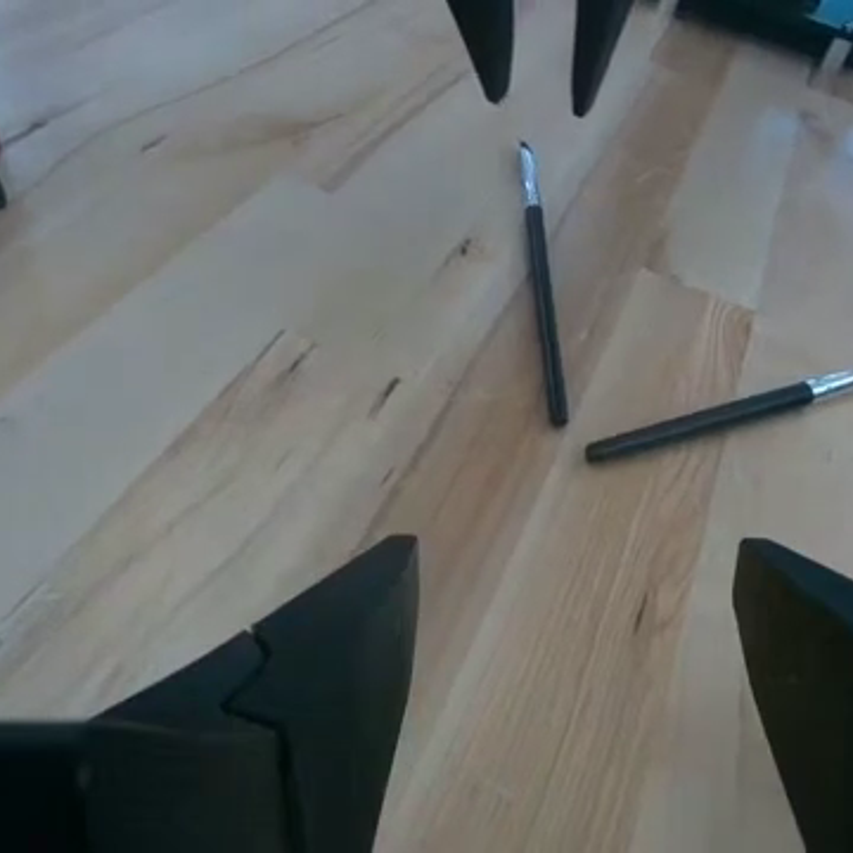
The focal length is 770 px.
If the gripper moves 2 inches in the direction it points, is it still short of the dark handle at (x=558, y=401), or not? Yes.
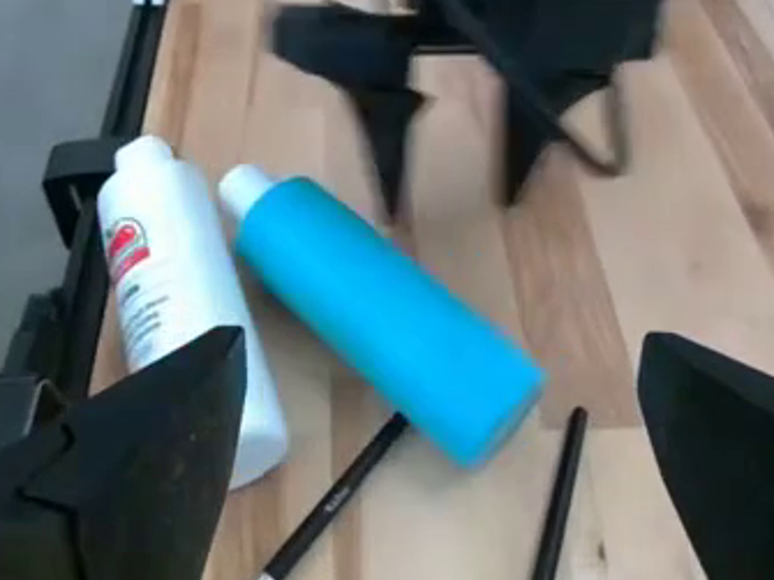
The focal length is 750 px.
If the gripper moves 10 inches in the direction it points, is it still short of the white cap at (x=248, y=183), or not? No.
